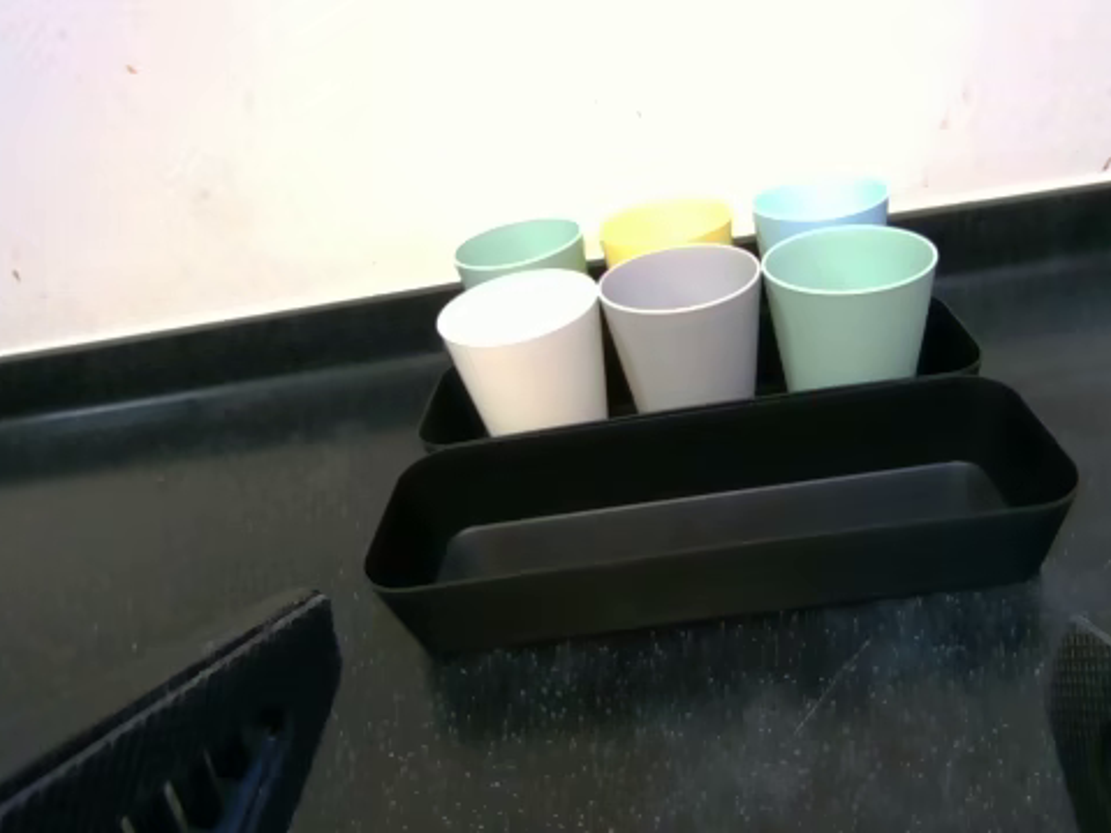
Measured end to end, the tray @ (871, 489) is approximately 26.1 centimeters.
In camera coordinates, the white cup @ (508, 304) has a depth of 36.3 centimeters.
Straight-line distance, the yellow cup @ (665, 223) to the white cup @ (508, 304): 10.8 centimeters.
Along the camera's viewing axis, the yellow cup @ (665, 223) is 41.7 centimeters out.
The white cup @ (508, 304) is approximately 6.5 centimeters in width.
